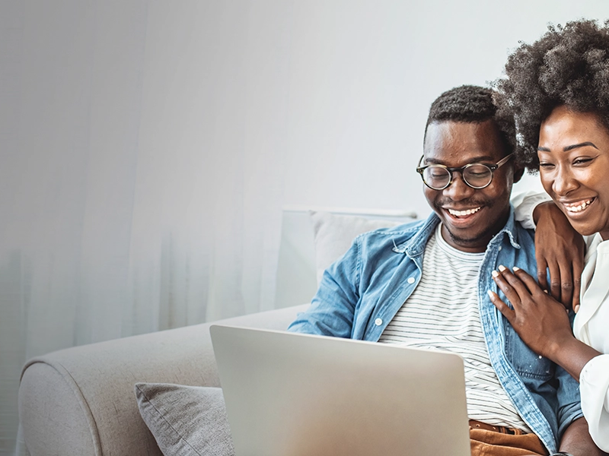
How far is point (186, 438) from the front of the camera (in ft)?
3.86

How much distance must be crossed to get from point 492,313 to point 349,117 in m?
1.22

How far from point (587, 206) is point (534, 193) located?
0.35 meters

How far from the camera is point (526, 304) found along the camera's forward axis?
1240 mm

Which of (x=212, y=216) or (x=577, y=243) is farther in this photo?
(x=212, y=216)

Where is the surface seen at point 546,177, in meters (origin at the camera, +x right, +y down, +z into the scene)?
(0.36, -0.08, 1.17)

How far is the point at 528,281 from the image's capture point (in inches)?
50.2

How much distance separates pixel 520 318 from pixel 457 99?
15.6 inches

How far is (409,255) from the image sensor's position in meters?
1.44

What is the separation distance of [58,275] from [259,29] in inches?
38.1

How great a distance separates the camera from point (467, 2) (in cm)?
210

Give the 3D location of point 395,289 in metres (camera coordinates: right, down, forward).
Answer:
(0.16, 0.11, 1.40)

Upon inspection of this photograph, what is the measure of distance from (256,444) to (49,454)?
18.4 inches

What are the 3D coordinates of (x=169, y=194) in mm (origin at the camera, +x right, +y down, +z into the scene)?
(-365, -89, 2038)

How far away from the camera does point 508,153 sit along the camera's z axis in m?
1.35

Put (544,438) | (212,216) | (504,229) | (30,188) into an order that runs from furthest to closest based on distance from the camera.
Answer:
(212,216), (30,188), (504,229), (544,438)

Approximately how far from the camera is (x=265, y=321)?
164cm

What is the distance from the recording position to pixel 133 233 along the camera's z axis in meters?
1.95

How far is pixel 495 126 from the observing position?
1.34 metres

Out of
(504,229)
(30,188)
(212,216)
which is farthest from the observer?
(212,216)

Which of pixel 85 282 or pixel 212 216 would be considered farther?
pixel 212 216

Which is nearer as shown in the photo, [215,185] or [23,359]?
[23,359]

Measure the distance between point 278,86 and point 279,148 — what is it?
0.62 feet
